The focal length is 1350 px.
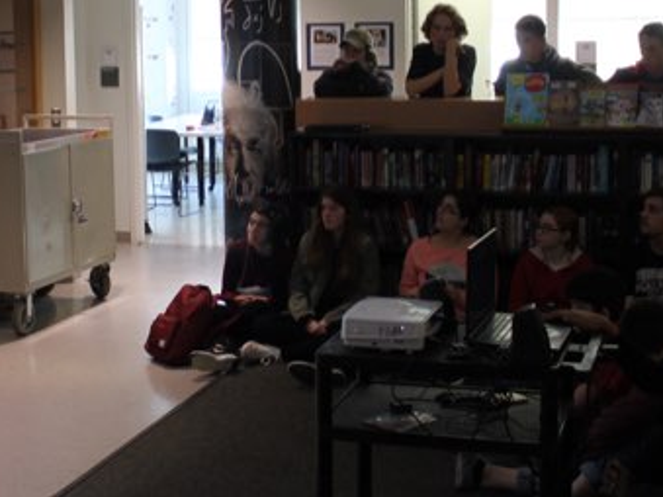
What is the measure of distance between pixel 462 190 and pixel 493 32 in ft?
13.8

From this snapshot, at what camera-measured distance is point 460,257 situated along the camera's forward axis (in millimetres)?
6599

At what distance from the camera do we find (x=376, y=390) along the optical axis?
4.23 metres

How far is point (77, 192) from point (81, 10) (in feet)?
11.2

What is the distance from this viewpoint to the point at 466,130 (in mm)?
7329

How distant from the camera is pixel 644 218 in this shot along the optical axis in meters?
6.35

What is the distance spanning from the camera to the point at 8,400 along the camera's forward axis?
635 cm

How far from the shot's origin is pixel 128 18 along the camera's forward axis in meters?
11.1

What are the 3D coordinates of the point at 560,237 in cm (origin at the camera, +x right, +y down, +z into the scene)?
(103, -5, 624)

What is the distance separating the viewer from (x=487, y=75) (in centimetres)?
1131

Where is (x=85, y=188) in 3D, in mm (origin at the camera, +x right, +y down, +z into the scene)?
(-1534, -370, 8335)

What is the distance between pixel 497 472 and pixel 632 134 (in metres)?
2.46

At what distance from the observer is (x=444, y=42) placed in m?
7.64

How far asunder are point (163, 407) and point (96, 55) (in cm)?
556

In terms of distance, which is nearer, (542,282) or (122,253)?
(542,282)

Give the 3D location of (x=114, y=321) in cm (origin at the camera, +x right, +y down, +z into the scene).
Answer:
(-129, 44, 802)

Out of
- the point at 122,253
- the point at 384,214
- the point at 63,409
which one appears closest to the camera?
the point at 63,409

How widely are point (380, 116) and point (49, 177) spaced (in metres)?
1.98

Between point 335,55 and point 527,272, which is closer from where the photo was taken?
point 527,272

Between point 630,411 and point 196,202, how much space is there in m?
8.73

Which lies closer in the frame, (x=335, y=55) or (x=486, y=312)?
(x=486, y=312)

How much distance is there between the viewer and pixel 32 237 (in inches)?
301

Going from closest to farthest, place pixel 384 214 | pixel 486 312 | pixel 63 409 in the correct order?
1. pixel 486 312
2. pixel 63 409
3. pixel 384 214
